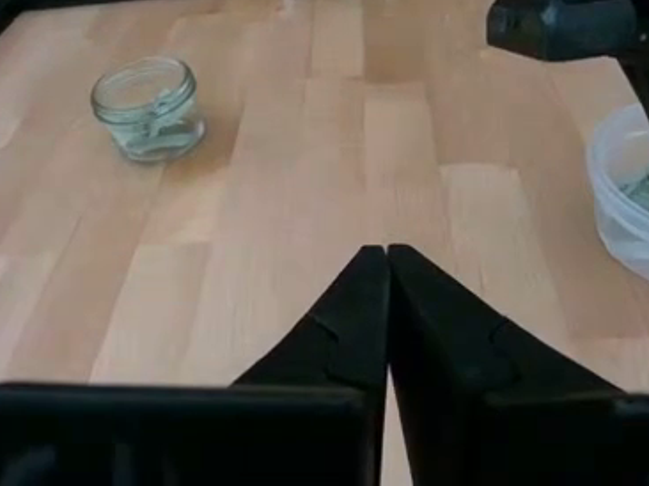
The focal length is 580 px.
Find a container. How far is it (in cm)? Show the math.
Pixel: (142, 98)
Opposite edges: (103, 122), (196, 99)
Size in pixels = √((196 - 103)² + (122 - 99)²) = 96 px
Real size ≈ 6.3 cm
Distance = focal length · real size / size in pixels = 580 · 6.3 / 96 = 38.1 cm
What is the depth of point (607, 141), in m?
0.299
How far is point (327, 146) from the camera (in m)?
0.400
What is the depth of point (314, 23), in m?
0.539
